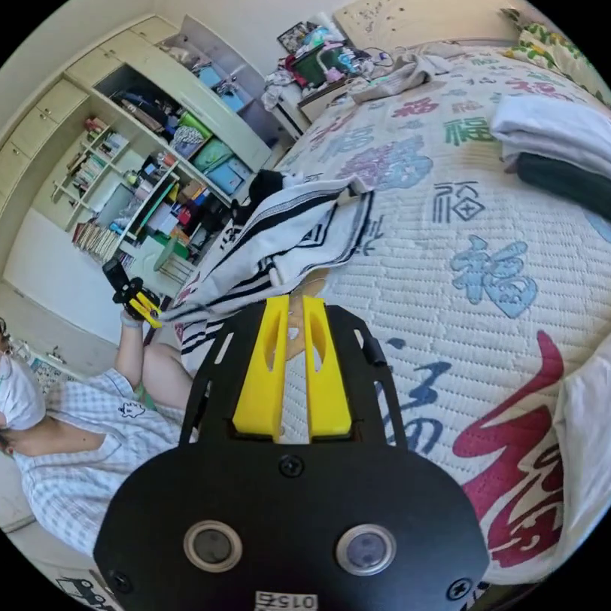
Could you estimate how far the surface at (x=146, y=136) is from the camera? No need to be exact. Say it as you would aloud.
Four feet.
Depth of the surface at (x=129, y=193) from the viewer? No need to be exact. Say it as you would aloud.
Five feet.
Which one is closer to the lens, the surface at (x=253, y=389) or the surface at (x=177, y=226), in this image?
The surface at (x=253, y=389).
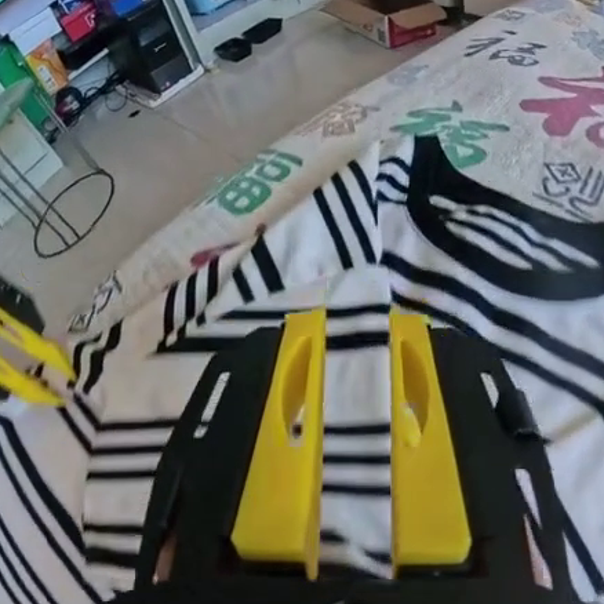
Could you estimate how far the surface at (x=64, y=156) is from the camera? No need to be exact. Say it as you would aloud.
Five feet.
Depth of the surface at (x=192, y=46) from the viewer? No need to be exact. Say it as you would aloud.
Five feet.
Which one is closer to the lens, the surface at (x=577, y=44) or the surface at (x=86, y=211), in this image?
The surface at (x=577, y=44).
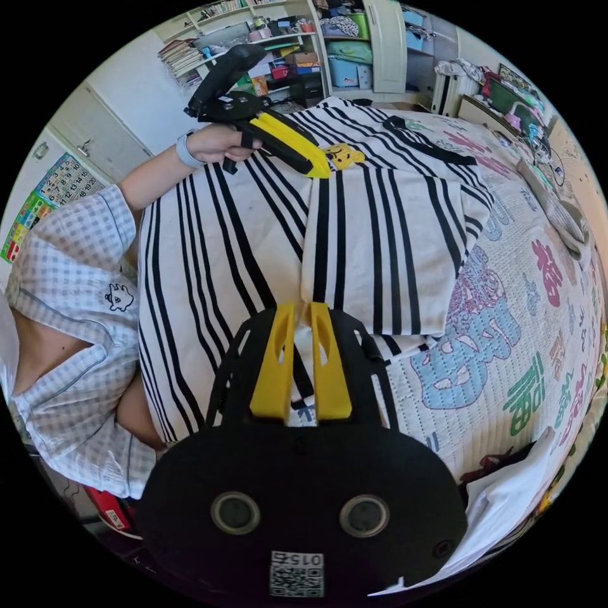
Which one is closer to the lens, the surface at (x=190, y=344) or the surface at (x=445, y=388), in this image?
The surface at (x=445, y=388).
